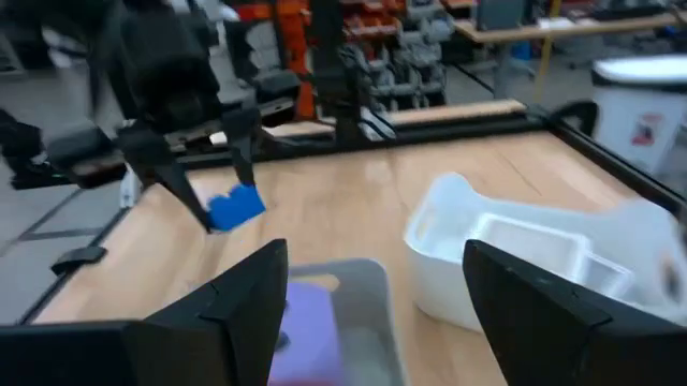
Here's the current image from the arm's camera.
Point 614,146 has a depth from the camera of 177.2 centimetres.
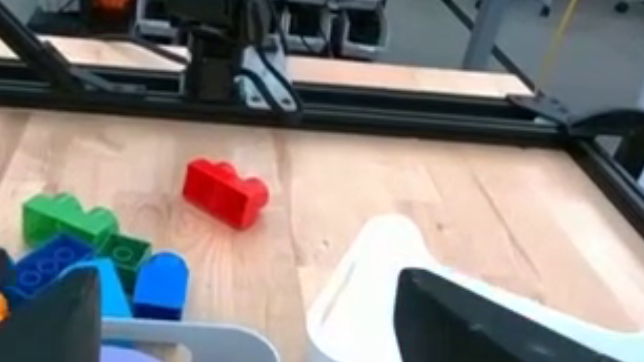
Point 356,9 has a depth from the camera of 230.0 centimetres.
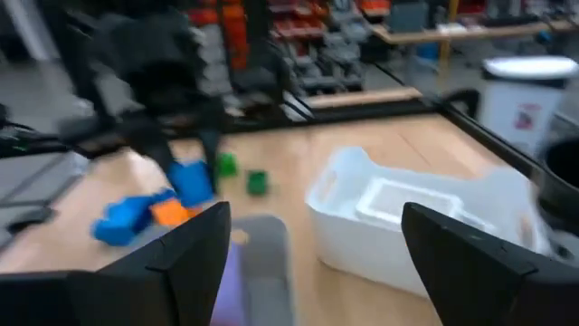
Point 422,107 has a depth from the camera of 63.0 centimetres.
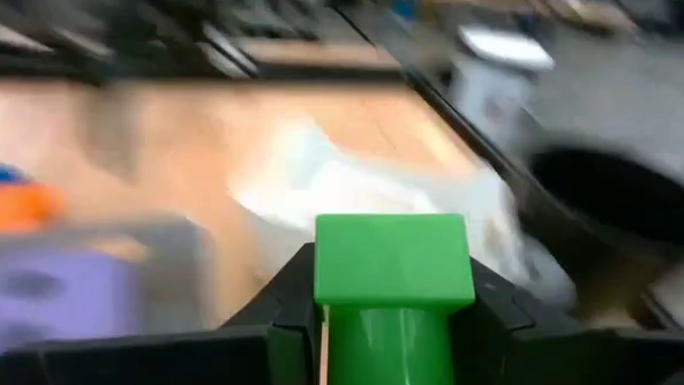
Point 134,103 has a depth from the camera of 47.5 centimetres.
